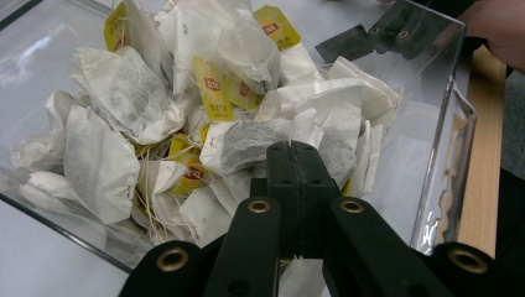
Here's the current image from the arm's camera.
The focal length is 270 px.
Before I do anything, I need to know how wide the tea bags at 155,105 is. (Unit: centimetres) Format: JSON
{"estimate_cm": 3}
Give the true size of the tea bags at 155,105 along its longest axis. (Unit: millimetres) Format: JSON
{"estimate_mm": 54}
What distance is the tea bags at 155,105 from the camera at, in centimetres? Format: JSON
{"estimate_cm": 13}
